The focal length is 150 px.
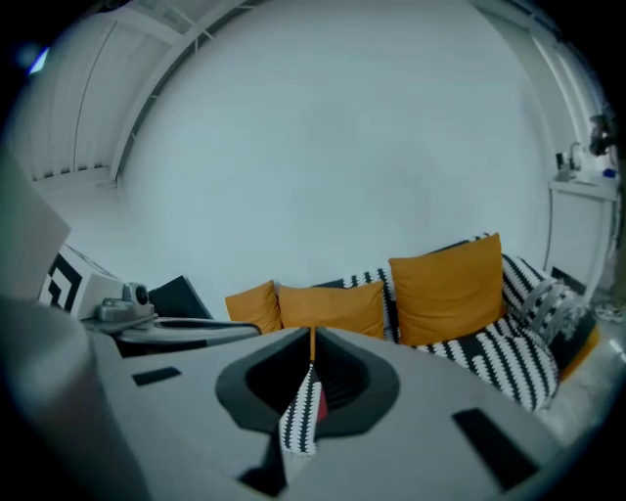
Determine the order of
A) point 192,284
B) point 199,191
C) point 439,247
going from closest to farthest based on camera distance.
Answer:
point 439,247
point 199,191
point 192,284

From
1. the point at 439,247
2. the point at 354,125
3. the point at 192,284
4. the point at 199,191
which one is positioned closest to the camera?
the point at 354,125

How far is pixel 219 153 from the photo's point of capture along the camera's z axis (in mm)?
631

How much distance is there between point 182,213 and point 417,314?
146.6 centimetres

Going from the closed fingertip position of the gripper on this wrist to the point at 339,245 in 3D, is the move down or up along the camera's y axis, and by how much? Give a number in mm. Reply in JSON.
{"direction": "up", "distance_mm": 92}

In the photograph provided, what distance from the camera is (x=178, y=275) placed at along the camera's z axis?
1.056 m

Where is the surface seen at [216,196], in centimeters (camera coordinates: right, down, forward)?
(-55.4, -32.7, 72.1)

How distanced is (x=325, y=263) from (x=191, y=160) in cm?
104.3

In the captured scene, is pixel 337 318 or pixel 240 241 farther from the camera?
pixel 240 241

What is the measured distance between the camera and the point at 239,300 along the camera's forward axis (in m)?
0.790

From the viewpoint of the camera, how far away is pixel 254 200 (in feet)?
2.255

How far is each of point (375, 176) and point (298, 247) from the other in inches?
18.63

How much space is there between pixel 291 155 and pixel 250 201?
0.302m

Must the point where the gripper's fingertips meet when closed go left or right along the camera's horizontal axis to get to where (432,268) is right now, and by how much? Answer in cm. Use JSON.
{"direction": "right", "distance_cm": 45.0}

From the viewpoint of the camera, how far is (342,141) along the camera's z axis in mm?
522

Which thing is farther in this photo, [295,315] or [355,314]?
[295,315]

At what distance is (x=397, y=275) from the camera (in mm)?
519

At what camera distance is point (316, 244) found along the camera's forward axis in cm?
70.2

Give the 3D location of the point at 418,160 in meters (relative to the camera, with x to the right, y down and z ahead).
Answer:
(0.435, -0.387, 0.479)

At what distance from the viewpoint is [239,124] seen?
56.3 cm

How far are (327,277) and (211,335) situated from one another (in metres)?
0.686

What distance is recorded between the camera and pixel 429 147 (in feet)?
1.451

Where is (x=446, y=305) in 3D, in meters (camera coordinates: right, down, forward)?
(0.493, 0.194, 0.420)

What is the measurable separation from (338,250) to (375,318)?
34.0cm

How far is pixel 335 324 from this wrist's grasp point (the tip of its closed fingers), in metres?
0.469

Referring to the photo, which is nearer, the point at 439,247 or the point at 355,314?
the point at 355,314

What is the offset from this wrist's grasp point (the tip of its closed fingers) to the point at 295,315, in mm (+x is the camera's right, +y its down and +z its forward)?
(-72, 221, 512)
